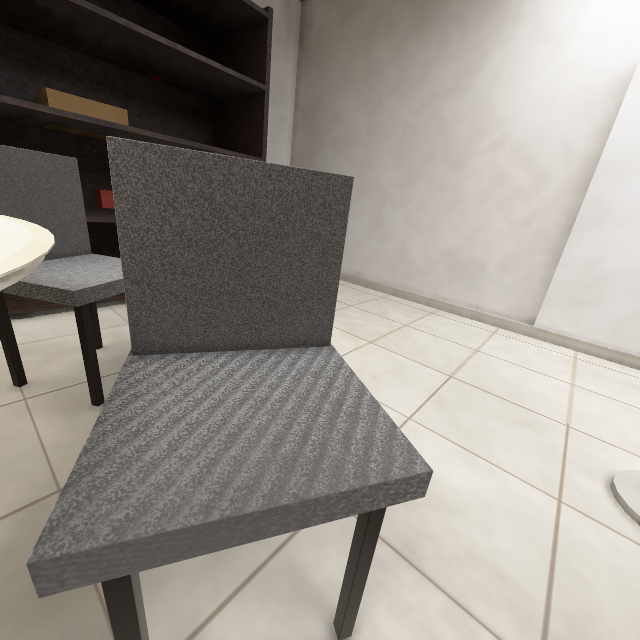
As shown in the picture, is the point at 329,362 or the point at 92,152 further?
the point at 92,152

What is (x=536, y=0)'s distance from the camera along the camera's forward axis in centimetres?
237.6

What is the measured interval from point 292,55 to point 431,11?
5.869 ft

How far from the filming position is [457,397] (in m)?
1.679

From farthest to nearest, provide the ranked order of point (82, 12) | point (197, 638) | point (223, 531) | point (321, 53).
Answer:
point (321, 53), point (82, 12), point (197, 638), point (223, 531)

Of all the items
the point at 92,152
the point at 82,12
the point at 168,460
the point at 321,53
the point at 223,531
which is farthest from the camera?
the point at 321,53

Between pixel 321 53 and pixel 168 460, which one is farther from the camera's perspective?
pixel 321 53

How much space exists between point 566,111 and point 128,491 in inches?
138.50

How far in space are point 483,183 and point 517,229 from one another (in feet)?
1.774

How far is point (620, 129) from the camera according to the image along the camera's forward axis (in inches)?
85.32

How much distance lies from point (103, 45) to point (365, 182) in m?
2.593

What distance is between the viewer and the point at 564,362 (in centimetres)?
231.4

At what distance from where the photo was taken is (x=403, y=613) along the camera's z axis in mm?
740

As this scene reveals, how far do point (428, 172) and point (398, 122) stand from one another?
66.1cm

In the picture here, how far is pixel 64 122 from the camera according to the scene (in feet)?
6.566

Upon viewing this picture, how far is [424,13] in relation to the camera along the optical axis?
2.890m

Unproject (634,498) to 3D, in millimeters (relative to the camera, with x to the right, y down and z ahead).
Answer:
(1162, 659, 1113)

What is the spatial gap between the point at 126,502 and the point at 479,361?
7.381 feet

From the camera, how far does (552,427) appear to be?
1521 millimetres

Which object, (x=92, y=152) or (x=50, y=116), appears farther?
(x=92, y=152)

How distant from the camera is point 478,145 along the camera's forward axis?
2.818 meters

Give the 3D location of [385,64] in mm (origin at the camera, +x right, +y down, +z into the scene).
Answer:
(699, -2728, 3218)

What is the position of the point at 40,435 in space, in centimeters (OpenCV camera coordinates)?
(-103.1, 42.6, 111.2)
